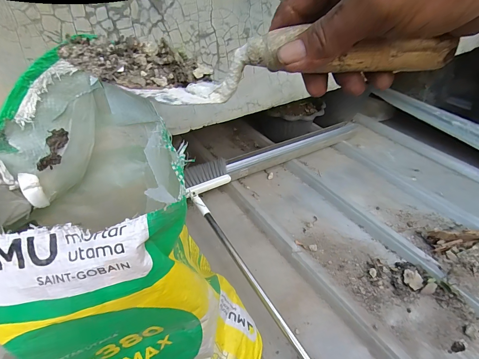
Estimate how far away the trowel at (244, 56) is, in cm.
21.9
